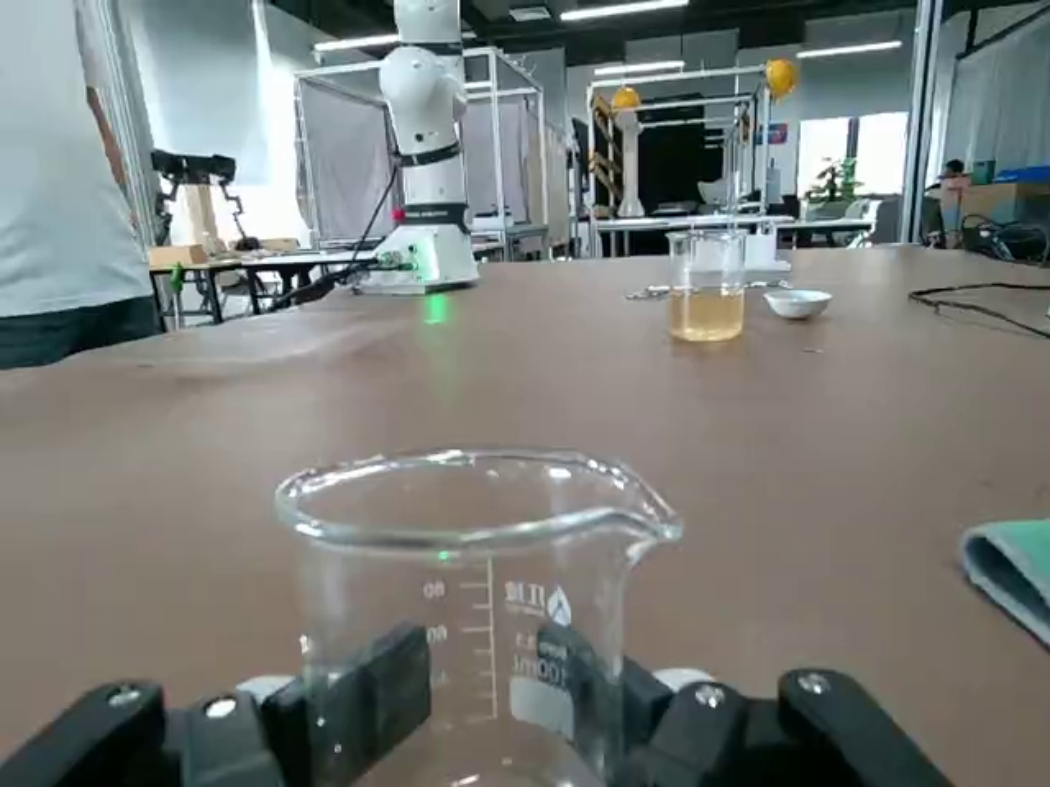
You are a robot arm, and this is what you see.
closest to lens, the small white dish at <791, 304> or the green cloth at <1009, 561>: the green cloth
